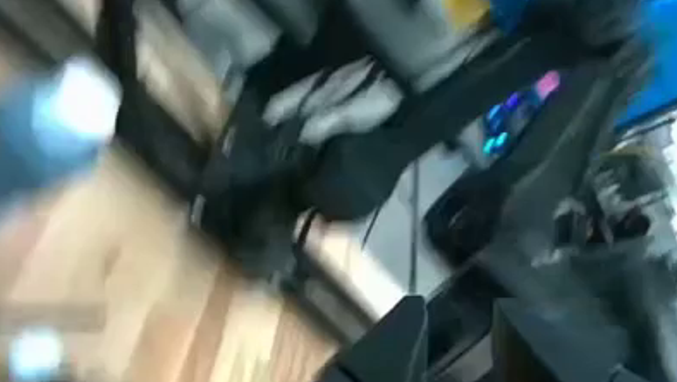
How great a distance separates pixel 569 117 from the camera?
0.358 meters

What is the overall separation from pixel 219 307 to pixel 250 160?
0.492 ft

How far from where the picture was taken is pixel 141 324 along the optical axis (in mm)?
431

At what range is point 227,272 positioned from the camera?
0.529 meters

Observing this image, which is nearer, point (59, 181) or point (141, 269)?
point (59, 181)

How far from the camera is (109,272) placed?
16.78 inches

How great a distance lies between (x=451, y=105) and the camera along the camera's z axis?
1.559ft

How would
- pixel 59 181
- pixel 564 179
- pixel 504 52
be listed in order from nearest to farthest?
pixel 59 181 → pixel 564 179 → pixel 504 52

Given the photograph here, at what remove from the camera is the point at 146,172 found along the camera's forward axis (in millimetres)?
497

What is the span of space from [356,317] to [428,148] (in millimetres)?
266

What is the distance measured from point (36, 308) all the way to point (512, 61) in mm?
391

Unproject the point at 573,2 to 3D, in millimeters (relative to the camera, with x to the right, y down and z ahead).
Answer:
(187, -150, 433)

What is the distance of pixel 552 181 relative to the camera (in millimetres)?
335

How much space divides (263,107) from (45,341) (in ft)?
1.164

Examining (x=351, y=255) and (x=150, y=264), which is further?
(x=351, y=255)

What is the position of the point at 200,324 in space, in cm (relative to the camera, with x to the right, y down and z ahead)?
(-11.3, 11.1, 47.6)

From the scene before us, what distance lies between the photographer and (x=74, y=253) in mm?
409

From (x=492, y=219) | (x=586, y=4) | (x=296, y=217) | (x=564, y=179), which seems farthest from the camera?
(x=296, y=217)

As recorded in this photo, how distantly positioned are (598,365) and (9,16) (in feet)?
1.555

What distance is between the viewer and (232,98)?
25.37 inches

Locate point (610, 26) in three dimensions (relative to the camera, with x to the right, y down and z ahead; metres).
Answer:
(0.205, -0.124, 0.406)

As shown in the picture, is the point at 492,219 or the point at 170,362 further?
the point at 170,362
